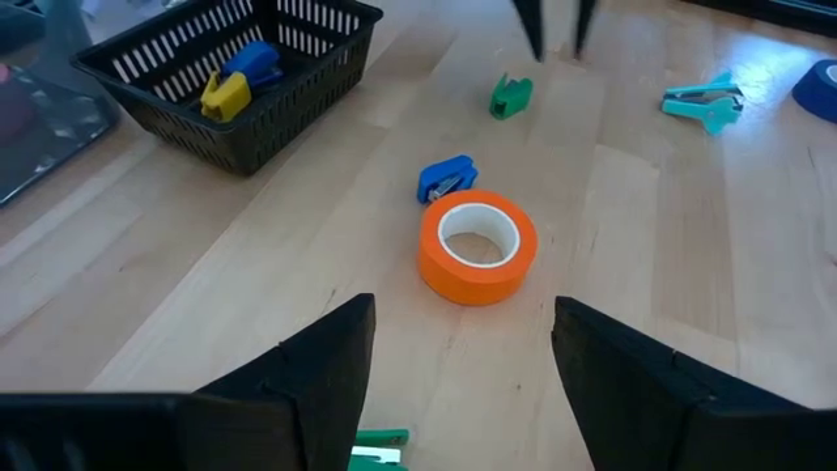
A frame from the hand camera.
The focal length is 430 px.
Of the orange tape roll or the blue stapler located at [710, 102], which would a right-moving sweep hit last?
the blue stapler
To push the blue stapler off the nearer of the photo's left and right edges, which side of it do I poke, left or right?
left
